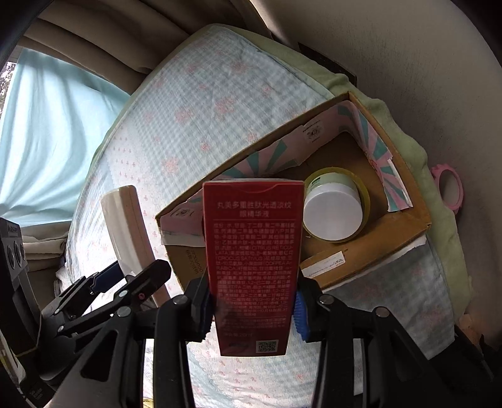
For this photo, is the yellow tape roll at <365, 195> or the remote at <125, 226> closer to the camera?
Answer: remote
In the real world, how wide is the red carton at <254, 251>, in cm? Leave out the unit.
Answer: 4.1
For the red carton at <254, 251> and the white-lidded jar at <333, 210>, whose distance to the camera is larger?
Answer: white-lidded jar
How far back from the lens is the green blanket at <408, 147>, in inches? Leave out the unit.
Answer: 8.6
